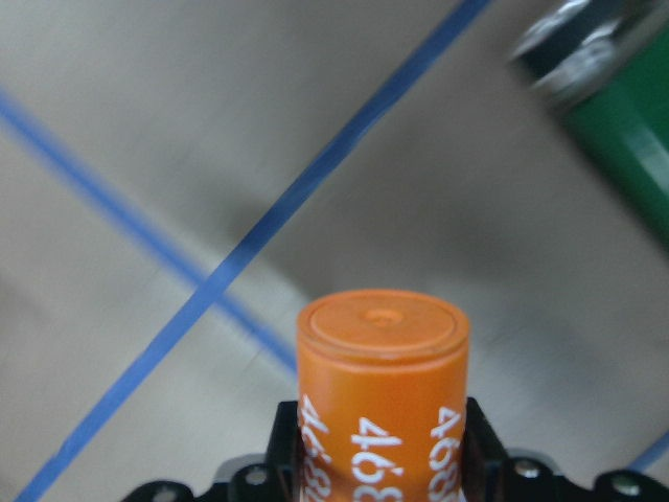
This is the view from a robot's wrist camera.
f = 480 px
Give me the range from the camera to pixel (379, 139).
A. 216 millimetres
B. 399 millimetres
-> A.
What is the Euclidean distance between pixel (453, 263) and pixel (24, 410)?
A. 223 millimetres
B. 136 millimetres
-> A.
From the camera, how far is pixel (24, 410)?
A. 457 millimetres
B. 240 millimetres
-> B.
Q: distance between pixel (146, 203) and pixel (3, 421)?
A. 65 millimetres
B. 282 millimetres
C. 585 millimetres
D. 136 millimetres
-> D.
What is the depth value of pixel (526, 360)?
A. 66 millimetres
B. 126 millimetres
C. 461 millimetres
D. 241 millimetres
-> D.
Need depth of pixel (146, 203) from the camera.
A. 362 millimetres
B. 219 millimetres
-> B.
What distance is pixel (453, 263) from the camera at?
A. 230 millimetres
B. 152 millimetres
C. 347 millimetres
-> A.
